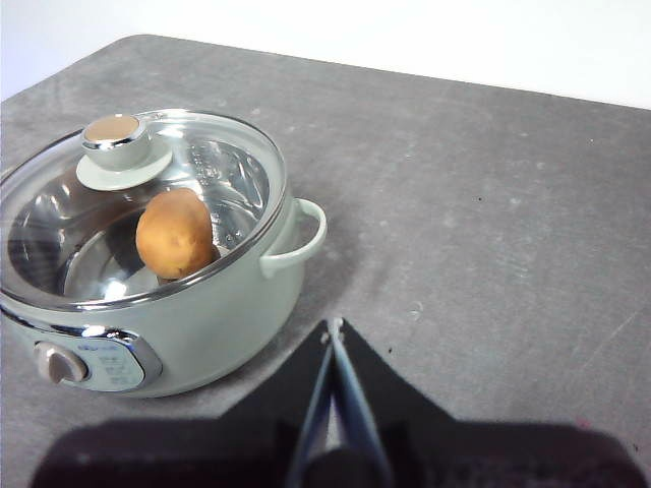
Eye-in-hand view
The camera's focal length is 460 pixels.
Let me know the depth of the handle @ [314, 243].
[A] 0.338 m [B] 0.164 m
A
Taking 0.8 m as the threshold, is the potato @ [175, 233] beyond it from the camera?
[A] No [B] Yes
A
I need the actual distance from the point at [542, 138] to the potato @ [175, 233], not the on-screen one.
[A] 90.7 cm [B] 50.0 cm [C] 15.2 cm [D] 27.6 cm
B
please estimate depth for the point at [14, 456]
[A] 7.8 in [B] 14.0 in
B
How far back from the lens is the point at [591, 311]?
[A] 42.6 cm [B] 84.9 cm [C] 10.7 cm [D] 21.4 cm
A
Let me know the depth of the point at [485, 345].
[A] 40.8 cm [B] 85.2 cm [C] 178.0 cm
A
